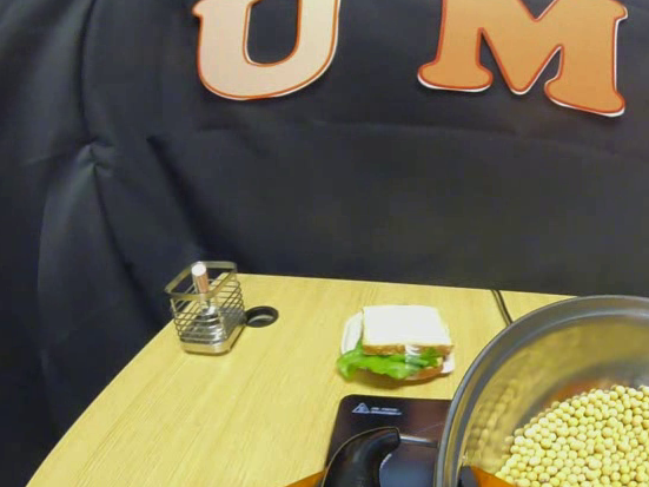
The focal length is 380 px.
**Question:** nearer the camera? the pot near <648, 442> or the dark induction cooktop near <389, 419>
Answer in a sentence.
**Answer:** In this photo, of the pot near <648, 442> and the dark induction cooktop near <389, 419>, the one closer to the camera is the pot.

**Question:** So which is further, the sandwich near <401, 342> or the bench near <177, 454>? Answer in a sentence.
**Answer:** Checking the sandwich near <401, 342> against the bench near <177, 454>, the farther from the camera turns out to be the sandwich.

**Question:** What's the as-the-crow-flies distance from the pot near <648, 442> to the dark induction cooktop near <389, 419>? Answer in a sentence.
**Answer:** The vector from the pot near <648, 442> to the dark induction cooktop near <389, 419> has a length of 213 millimeters.

